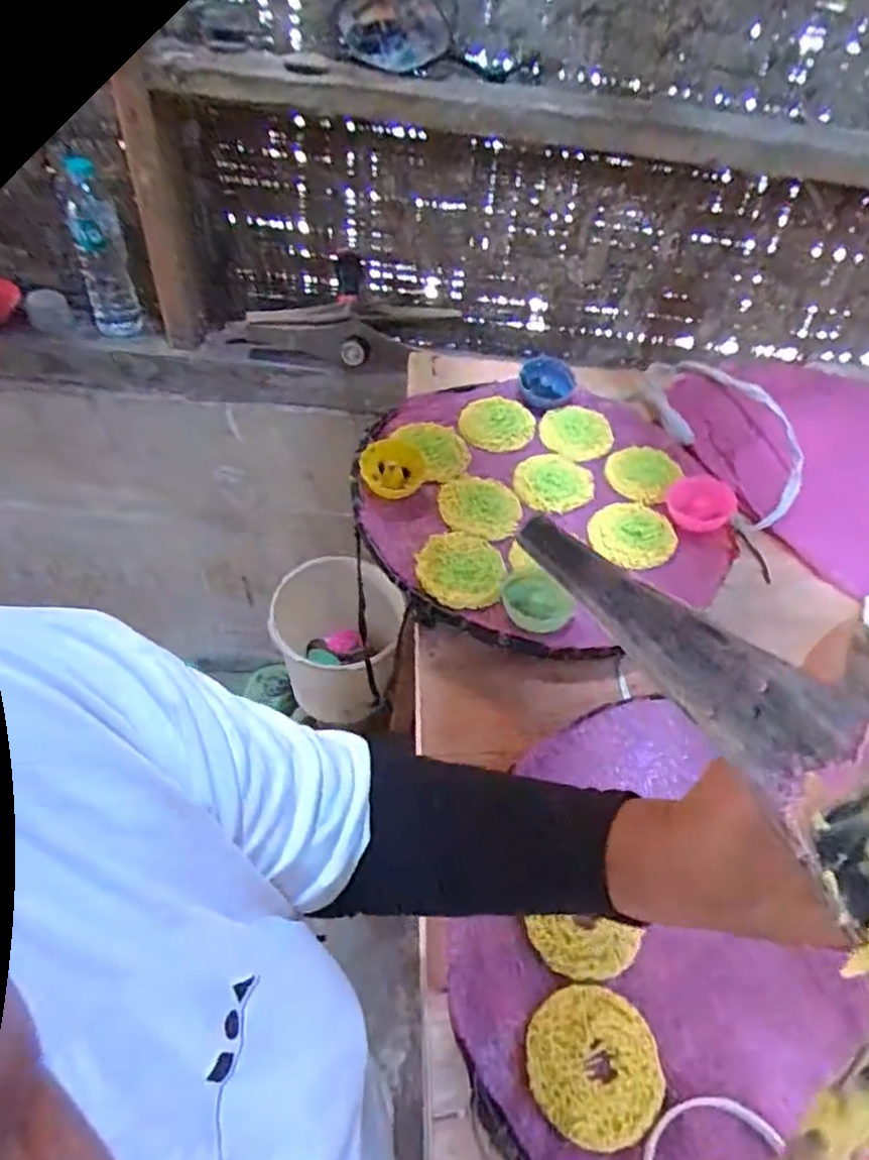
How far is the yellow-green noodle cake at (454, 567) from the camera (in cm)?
58.2
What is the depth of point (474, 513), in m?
0.638
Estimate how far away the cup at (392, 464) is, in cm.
64.8
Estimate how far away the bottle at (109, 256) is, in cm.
103.9
